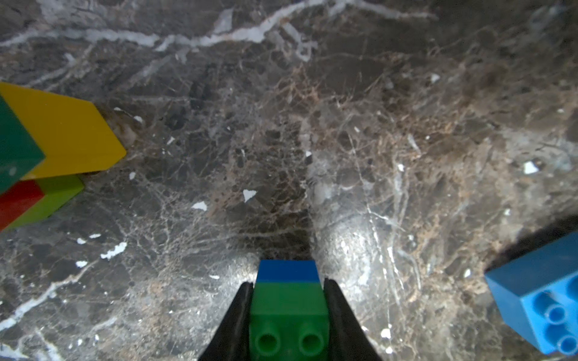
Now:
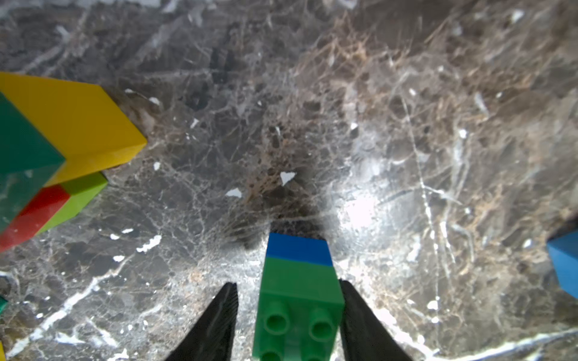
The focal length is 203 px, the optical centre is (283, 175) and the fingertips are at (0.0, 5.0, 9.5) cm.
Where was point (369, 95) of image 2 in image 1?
[321, 129]
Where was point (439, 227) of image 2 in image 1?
[386, 252]
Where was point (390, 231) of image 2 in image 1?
[342, 252]
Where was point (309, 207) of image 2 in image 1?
[268, 224]
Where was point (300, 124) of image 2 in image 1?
[263, 149]
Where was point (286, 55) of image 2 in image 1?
[252, 91]
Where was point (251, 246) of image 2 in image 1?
[211, 259]
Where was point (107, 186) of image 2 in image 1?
[83, 191]
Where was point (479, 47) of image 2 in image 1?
[408, 99]
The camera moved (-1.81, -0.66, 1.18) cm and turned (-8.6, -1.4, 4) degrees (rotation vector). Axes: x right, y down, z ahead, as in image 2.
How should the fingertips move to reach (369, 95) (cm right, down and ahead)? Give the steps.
In image 1: (321, 129)
Lens distortion: small
Corrected for the turn = (321, 129) rotated by (8.6, 1.4, -4) degrees = (324, 92)
Shift in x = 324 - 369 = -45 px
Pixels from centre = 324 - 283 = 41 px
Depth = (focal length × move right - pixels from centre × move ahead) / shift = (203 × (-1.81) - 41 × 1.18) / (-45) = (-367.43 - 48.38) / (-45) = -415.81 / (-45) = 9.2 cm
Right of the camera ≈ 3.9 cm
Down from the camera ≈ -3.4 cm
From the fingertips = (right, down, depth) - fingertips = (3.9, -3.4, 9.2) - (0.0, 5.0, 9.5) = (3.9, -8.4, -0.3) cm
If I closed now, would that point be between the fingertips? no
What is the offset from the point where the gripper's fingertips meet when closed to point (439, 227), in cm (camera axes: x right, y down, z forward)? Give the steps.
In image 1: (386, 252)
Lens distortion: small
Corrected for the turn = (386, 252) rotated by (8.6, 1.4, -4) degrees = (392, 212)
Shift in x = 392 - 439 = -47 px
Pixels from centre = 392 - 283 = 109 px
Depth = (focal length × move right - pixels from centre × move ahead) / shift = (203 × (-1.81) - 109 × 1.18) / (-47) = (-367.43 - 128.62) / (-47) = -496.05 / (-47) = 10.6 cm
Right of the camera = (x - centre x) × depth / focal length = (439 - 283) × 10.6 / 203 = 8.1 cm
Down from the camera = (y - centre y) × depth / focal length = (227 - 175) × 10.6 / 203 = 2.7 cm
From the fingertips = (right, down, depth) - fingertips = (8.1, 2.7, 10.6) - (0.0, 5.0, 9.5) = (8.1, -2.3, 1.1) cm
If I closed now, would that point be between the fingertips? no
